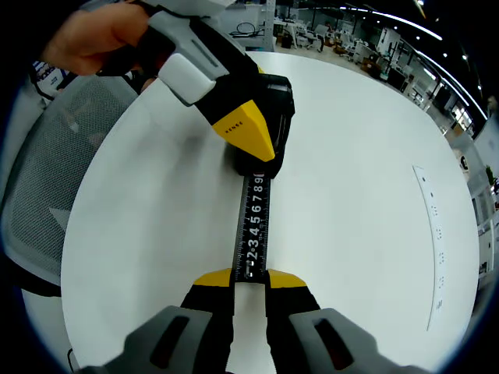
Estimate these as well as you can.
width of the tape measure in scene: 23 millimeters.
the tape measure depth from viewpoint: 116 millimeters.
